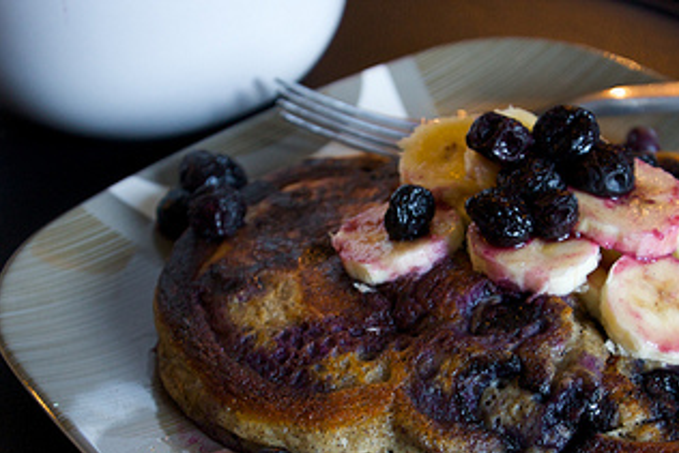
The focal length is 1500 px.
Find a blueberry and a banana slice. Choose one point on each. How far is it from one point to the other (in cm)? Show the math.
Blueberry: pixel (602, 170), depth ≈ 34.1 cm
Banana slice: pixel (450, 157), depth ≈ 36.7 cm
Offset across the image ≈ 3.4 cm
Depth offset = 36.7 - 34.1 = 2.6 cm
Distance = √(offset across the image² + depth offset²) = √(3.4² + 2.6²) = 4.3 cm
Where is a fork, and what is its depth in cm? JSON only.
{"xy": [342, 119], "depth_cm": 42.4}
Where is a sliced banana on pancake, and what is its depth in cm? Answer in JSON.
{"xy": [394, 254], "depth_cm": 34.8}
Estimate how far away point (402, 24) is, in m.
0.53
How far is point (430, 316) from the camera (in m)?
0.34
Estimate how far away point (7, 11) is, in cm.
39.1
